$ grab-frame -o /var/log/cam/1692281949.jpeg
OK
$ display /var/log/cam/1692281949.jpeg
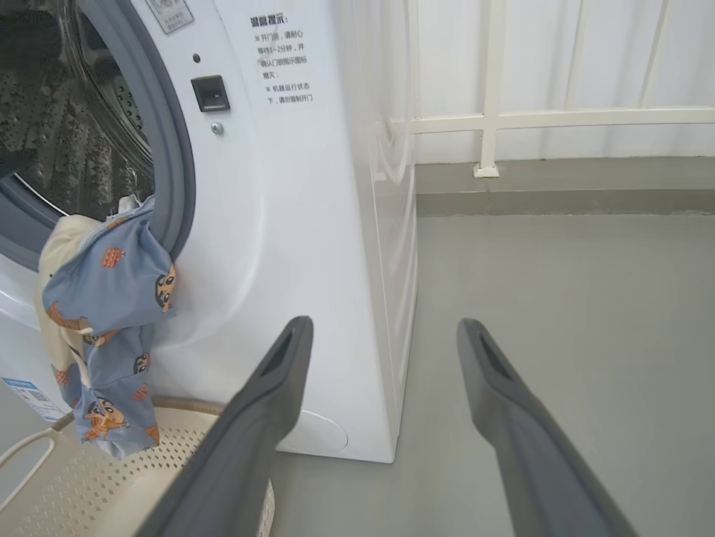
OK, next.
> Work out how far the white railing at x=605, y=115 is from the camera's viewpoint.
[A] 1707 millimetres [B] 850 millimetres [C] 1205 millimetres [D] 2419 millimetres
[B] 850 millimetres
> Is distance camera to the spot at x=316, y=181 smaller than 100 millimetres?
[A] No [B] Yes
[A] No
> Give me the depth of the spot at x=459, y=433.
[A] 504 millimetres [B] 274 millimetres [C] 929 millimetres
[A] 504 millimetres
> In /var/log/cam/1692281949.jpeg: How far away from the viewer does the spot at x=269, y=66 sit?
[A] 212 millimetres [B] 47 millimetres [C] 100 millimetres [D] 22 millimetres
[A] 212 millimetres
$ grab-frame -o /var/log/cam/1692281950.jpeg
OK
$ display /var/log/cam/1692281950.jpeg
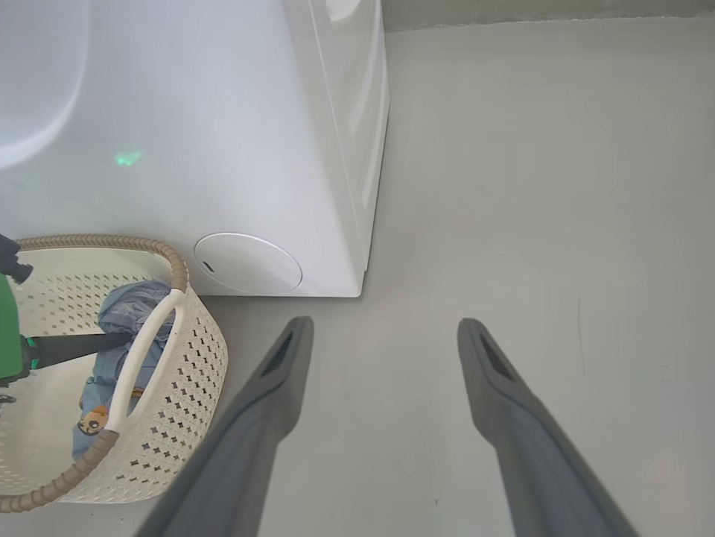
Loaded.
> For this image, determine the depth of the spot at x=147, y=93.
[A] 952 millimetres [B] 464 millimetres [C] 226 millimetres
[C] 226 millimetres
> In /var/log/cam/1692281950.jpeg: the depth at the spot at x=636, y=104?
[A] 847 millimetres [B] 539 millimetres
[B] 539 millimetres
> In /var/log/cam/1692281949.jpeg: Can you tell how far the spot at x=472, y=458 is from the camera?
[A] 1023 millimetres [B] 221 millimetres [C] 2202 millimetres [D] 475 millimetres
[D] 475 millimetres
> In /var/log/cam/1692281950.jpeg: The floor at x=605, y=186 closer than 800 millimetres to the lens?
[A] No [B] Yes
[B] Yes
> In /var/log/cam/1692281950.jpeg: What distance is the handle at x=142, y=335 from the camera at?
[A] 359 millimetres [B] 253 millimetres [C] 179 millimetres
[B] 253 millimetres
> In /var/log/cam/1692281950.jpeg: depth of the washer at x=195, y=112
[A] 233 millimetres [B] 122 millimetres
[A] 233 millimetres
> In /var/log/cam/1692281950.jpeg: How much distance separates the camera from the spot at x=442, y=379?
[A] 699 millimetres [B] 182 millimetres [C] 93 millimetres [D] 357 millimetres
[D] 357 millimetres
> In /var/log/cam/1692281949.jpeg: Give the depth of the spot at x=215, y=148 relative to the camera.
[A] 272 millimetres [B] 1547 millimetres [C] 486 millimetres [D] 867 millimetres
[A] 272 millimetres
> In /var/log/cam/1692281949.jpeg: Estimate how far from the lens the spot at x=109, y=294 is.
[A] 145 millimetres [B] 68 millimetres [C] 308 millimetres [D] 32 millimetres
[C] 308 millimetres
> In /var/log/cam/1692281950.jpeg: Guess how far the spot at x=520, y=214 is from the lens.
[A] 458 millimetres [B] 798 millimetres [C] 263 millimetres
[A] 458 millimetres
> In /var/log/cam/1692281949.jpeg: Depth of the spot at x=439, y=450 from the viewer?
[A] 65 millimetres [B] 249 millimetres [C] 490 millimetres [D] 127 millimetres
[C] 490 millimetres
